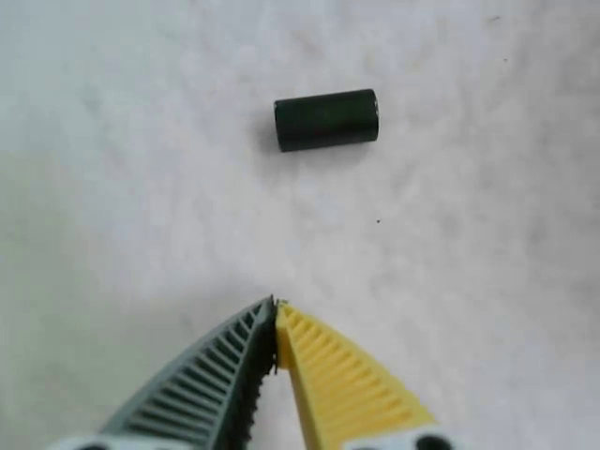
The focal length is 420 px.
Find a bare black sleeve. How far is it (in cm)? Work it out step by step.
Pixel: (326, 119)
Edges: (275, 127), (377, 114)
Span in the image = sqrt((377 - 275)^2 + (127 - 114)^2) = 103 px
Real span: about 3.4 cm
Depth = focal length * real span / span in the image = 420 * 3.4 / 103 = 13.9 cm
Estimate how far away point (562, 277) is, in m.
0.138
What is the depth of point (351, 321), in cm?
14.0
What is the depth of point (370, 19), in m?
0.161
